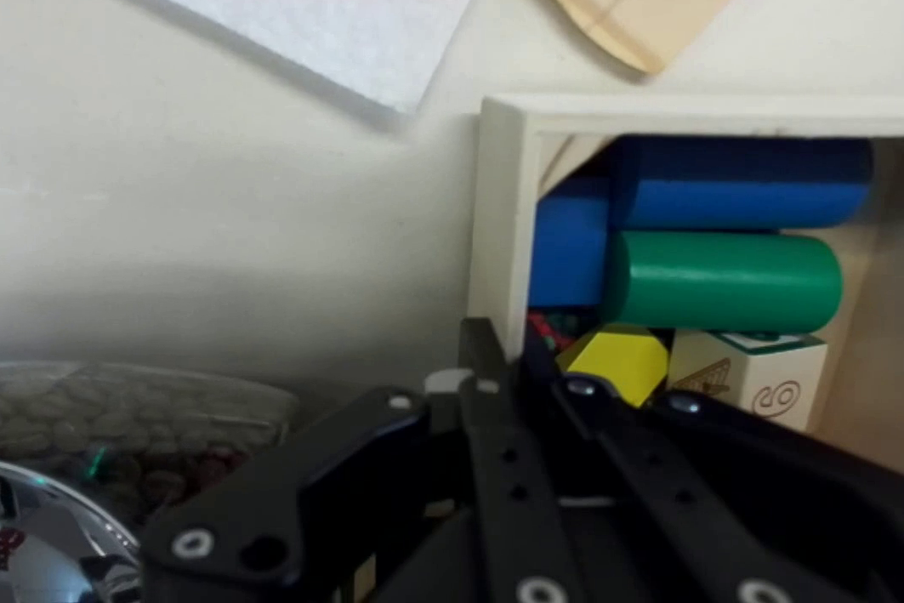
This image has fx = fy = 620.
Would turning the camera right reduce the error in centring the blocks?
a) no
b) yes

b

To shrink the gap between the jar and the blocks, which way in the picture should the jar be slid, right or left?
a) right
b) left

a

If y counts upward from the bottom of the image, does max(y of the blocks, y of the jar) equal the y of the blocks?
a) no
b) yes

b

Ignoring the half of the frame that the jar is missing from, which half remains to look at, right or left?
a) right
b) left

b

